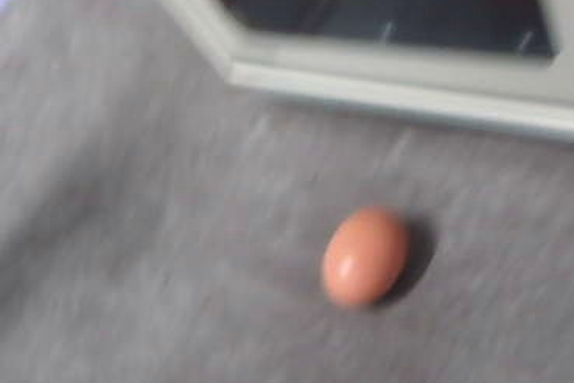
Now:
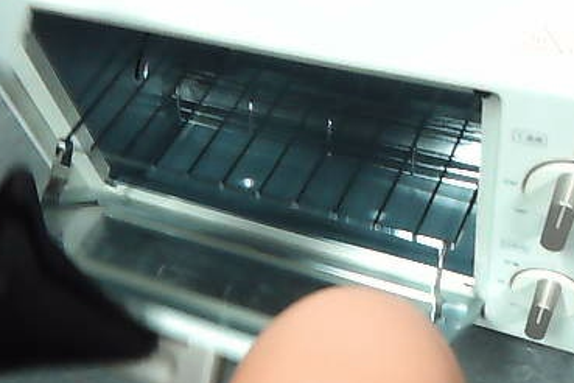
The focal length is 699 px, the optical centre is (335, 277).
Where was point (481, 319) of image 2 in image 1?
out of view
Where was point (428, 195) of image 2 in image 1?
out of view
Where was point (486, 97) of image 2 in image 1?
out of view
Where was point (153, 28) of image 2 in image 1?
out of view
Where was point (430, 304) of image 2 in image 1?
out of view
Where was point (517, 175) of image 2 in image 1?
out of view
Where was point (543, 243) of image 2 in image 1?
out of view
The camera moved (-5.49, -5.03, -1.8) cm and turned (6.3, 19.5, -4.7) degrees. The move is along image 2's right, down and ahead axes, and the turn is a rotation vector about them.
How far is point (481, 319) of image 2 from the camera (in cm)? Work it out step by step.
Same point in image 1: out of view, so can't triangulate
Depth by eye: about 40.4 cm
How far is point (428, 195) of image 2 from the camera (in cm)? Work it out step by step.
Same point in image 1: out of view, so can't triangulate
Depth by eye: about 48.2 cm
